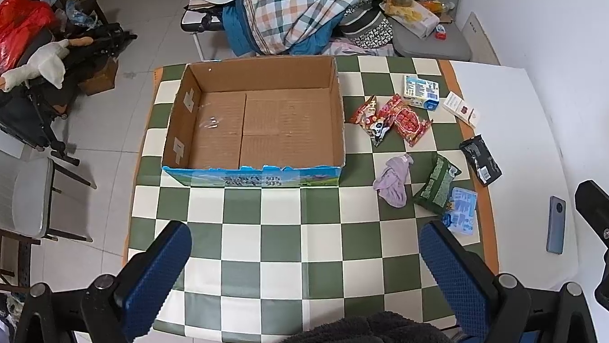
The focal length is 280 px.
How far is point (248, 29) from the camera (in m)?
1.15
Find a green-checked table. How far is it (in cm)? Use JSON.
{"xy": [285, 240], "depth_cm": 50.1}
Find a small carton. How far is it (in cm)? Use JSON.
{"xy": [421, 91], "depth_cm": 60.2}
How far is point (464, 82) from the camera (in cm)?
66.9
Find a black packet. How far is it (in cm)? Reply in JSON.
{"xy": [481, 159], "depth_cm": 55.1}
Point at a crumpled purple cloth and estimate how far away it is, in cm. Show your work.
Pixel: (393, 180)
Edges: (388, 203), (395, 156)
Size in the image = sqrt((395 - 388)^2 + (203 - 156)^2) = 48 px
Physical size: about 9.3 cm
Distance = focal length * physical size / size in the image = 280 * 9.3 / 48 = 54.2 cm
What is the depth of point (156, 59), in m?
1.64
